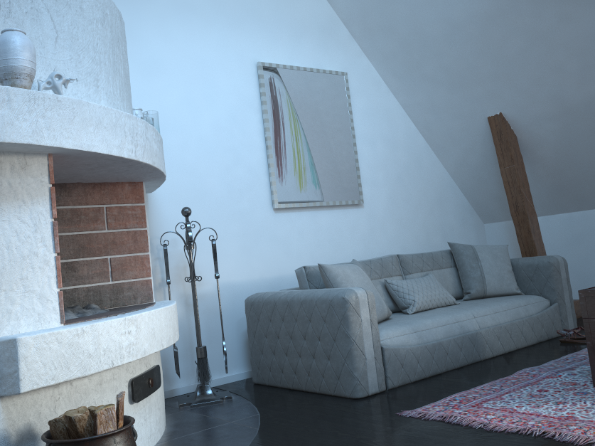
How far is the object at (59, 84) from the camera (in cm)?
265.4
